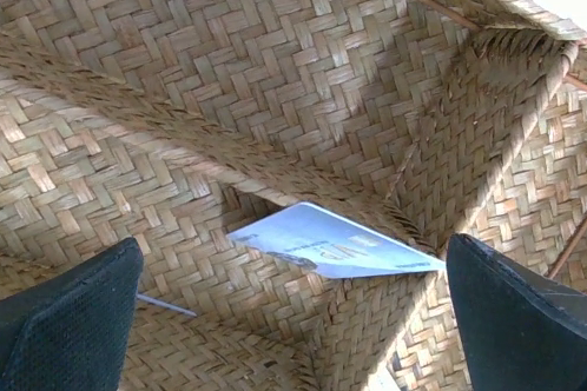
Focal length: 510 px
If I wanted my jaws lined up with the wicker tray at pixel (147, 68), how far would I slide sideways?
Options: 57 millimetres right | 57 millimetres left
57 millimetres left
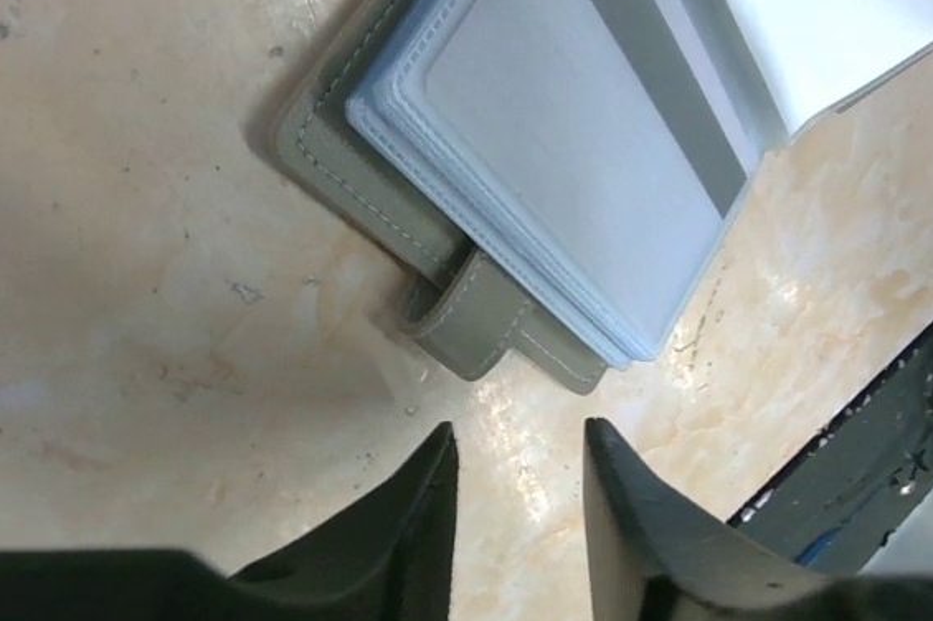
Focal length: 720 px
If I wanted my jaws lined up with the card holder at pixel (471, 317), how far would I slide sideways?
11 millimetres left
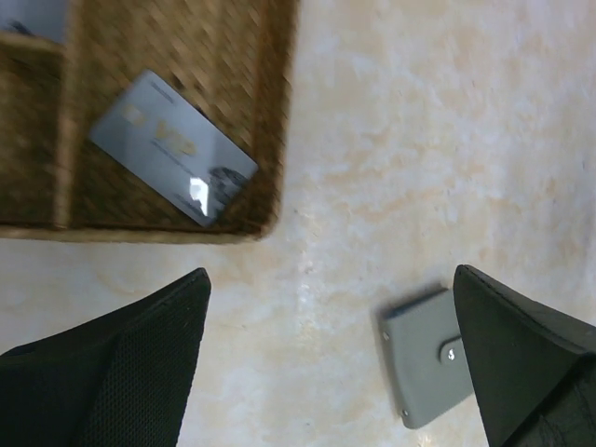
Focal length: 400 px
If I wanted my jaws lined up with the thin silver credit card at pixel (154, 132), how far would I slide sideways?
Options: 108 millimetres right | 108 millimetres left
108 millimetres left
